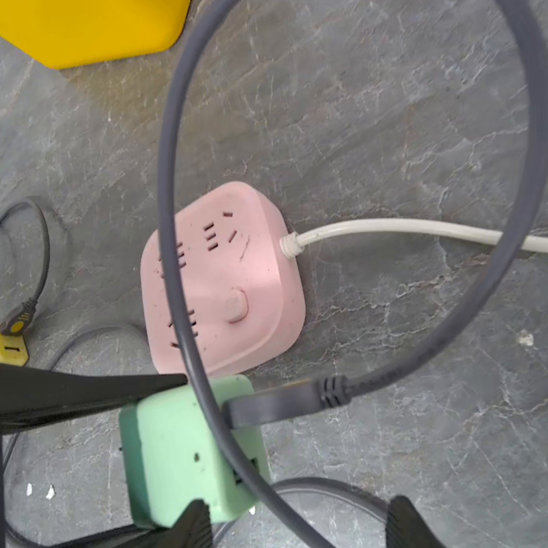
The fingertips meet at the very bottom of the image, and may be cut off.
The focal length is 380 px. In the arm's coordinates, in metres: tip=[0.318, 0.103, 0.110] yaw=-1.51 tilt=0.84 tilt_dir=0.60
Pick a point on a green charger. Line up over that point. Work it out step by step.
Green charger: pixel (179, 470)
Where the gripper would land: (397, 468)
Offset right in the picture ≈ -0.038 m
Offset up in the picture ≈ 0.008 m
Picture right, in the arm's axes = (cos(yaw), sin(yaw)) = (cos(-1.51), sin(-1.51)) = (0.061, -0.998)
Picture up, in the arm's axes = (-sin(yaw), cos(yaw)) = (0.998, 0.061)
Move = offset right × picture right + offset up × picture up = -0.038 × (0.061, -0.998) + 0.008 × (0.998, 0.061) = (0.006, 0.038) m
Target = tip + move = (0.318, 0.103) + (0.006, 0.038) = (0.324, 0.141) m
Length of the move = √(0.006² + 0.038²) = 0.038 m
Lined up to begin with (within 0.02 m)? 0.038 ≥ 0.02, so no
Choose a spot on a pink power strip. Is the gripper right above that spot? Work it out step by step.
Pink power strip: pixel (240, 278)
Where the gripper would land: (397, 468)
Offset right in the picture ≈ -0.070 m
Offset up in the picture ≈ 0.087 m
Picture right, in the arm's axes = (cos(yaw), sin(yaw)) = (cos(-1.51), sin(-1.51)) = (0.061, -0.998)
Picture up, in the arm's axes = (-sin(yaw), cos(yaw)) = (0.998, 0.061)
Move = offset right × picture right + offset up × picture up = -0.070 × (0.061, -0.998) + 0.087 × (0.998, 0.061) = (0.083, 0.075) m
Target = tip + move = (0.318, 0.103) + (0.083, 0.075) = (0.401, 0.178) m
Length of the move = √(0.083² + 0.075²) = 0.112 m
Lined up (within 0.02 m)? 0.112 ≥ 0.02, so no
